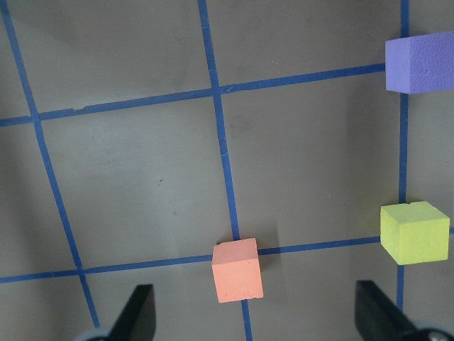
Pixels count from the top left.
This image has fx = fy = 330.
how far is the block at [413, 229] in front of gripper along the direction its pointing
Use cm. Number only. 24.8
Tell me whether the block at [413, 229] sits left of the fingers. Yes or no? No.
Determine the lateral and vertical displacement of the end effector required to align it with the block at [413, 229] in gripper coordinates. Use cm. right by 22.0, down by 3.8
